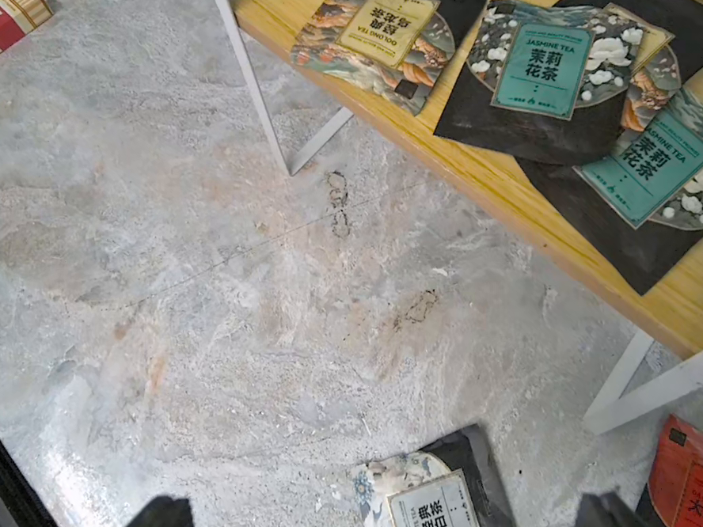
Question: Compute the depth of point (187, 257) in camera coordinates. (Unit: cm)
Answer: 41.8 cm.

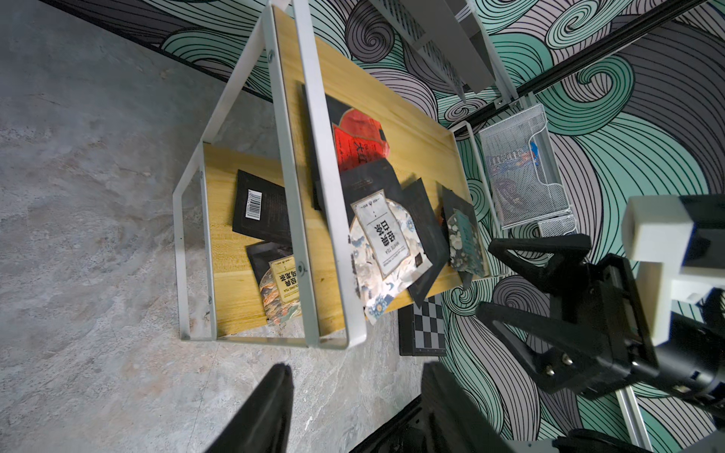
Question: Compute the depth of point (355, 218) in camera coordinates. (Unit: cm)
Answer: 15.7 cm.

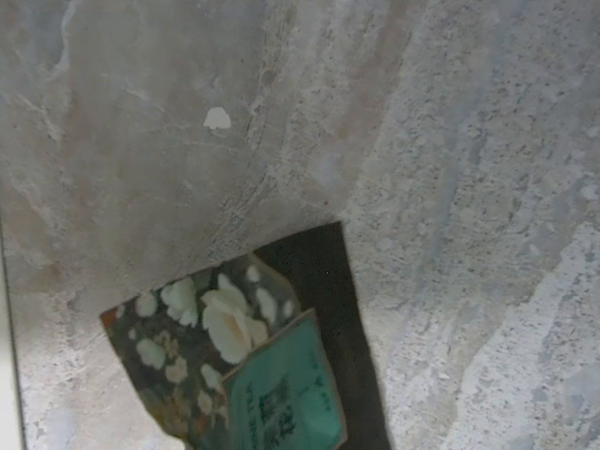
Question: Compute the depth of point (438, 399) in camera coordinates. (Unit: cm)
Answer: 14.9 cm.

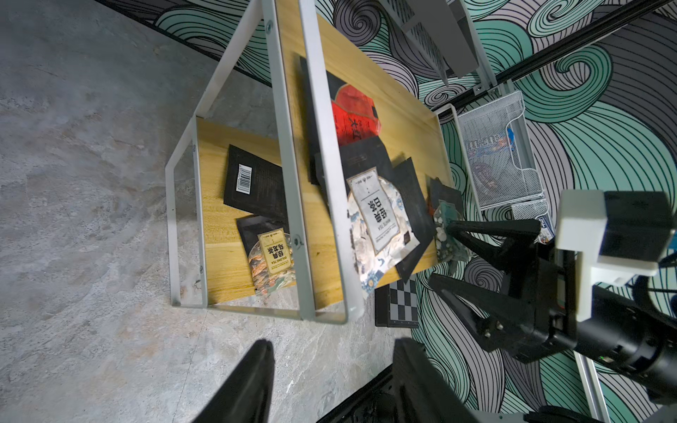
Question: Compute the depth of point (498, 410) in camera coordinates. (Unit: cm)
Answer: 69.7 cm.

